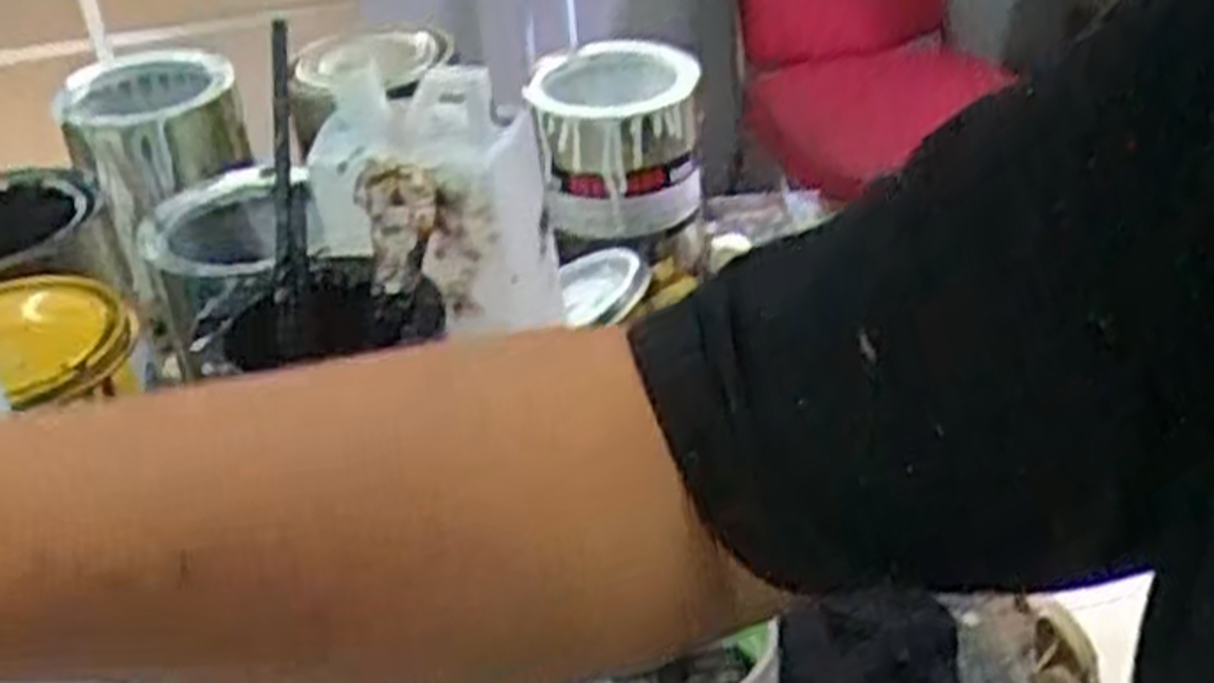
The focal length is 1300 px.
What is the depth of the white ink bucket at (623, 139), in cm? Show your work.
Endpoints: (614, 39), (614, 239)
True span ≈ 12.4 cm
Apparent span = 239 − 39 = 200 px
Depth = focal length × true span / apparent span = 1300 × 12.4 / 200 = 80.6 cm
